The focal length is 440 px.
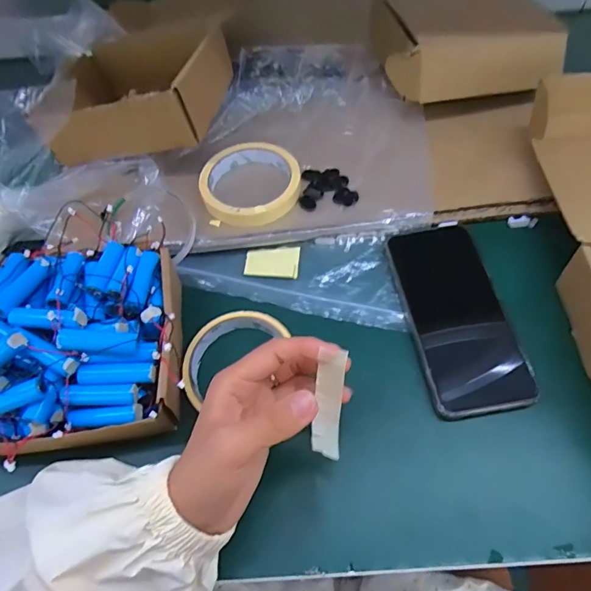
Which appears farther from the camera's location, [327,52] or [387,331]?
[327,52]

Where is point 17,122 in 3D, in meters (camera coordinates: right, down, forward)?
(-0.241, -0.150, 0.384)

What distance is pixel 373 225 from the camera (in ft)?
1.331

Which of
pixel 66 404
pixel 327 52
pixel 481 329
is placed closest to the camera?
pixel 66 404

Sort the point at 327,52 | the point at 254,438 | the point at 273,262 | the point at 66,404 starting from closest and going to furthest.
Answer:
the point at 254,438
the point at 66,404
the point at 273,262
the point at 327,52

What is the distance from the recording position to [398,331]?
0.364 metres

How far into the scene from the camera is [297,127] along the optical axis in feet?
1.541

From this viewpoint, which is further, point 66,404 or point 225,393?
point 66,404

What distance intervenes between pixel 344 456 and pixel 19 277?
0.269 meters

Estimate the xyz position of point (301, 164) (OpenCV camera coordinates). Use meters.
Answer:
(0.006, -0.130, 0.439)

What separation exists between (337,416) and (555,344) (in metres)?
0.199

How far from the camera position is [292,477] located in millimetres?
317

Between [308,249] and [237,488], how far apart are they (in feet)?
0.757

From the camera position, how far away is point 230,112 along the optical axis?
48.0cm

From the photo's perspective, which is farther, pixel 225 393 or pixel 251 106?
pixel 251 106

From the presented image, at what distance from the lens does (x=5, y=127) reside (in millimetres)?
375

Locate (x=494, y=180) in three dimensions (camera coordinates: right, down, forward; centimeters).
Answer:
(18.9, -10.9, 41.9)

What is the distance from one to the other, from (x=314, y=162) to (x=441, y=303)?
187 mm

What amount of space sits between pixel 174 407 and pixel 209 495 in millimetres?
112

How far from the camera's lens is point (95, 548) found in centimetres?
23.2

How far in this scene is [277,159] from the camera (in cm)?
44.6

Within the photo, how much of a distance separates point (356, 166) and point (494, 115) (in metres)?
0.154

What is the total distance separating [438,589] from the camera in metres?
0.407
